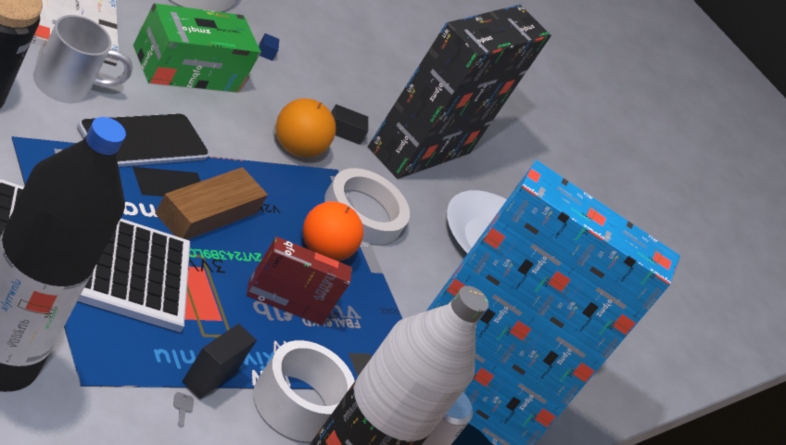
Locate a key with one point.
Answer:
(183, 405)

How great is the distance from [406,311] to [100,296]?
15.58 inches

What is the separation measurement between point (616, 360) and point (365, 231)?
36.2cm

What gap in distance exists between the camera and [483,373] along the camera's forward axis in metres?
1.778

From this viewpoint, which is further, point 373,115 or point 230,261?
point 373,115

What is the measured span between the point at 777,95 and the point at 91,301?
1.480m

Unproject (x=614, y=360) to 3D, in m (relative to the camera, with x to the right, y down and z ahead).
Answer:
(0.275, 0.171, 2.040)

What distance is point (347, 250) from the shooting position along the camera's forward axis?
1.878 meters

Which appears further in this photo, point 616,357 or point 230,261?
point 616,357

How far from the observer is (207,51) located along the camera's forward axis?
1.983 m

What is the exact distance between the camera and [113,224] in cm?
144.1

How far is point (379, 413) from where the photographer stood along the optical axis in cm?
152.2

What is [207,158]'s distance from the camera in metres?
1.933

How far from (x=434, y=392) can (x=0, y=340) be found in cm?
40.2

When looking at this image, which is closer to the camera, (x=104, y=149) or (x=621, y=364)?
(x=104, y=149)

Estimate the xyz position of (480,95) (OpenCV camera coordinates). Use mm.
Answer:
(111, -160, 2069)

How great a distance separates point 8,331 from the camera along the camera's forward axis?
150.0 cm

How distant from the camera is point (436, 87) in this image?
6.609 feet
